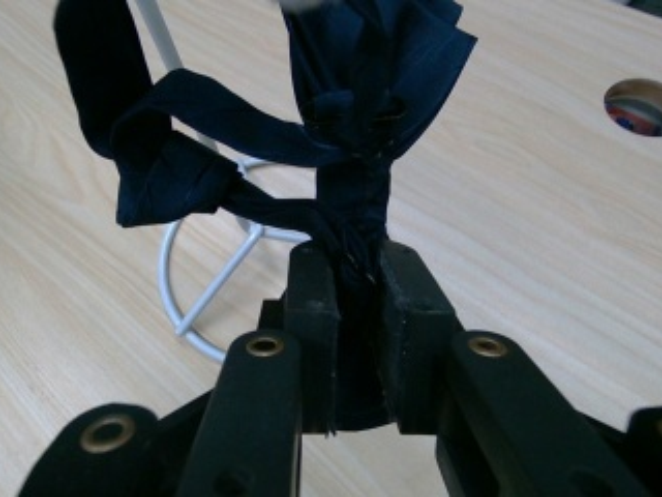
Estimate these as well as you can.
- In this picture, how far from the camera is the point at (x=377, y=402) (cm)? Digits only.
= 9.4
- Quick one: the point at (x=505, y=297) or the cloth at (x=358, y=114), which is farther out from the camera? If something is missing from the image, reply "can't see it".
= point at (x=505, y=297)
